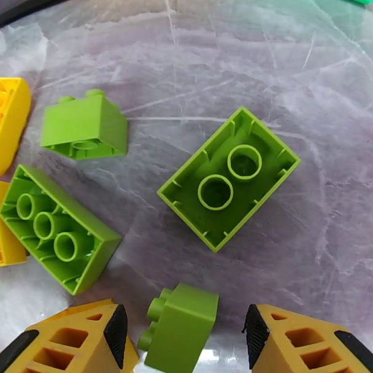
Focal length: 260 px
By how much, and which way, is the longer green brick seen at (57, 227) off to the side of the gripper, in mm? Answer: That's 61 millimeters left.
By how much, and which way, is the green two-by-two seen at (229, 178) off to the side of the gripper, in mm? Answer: That's 16 millimeters right.
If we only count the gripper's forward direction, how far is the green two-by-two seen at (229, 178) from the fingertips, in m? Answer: Roughly 0.033 meters.
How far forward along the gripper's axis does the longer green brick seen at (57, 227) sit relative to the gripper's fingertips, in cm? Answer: 3.1 centimeters along the approach axis.
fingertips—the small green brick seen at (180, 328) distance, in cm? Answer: 0.7 centimeters, roughly.
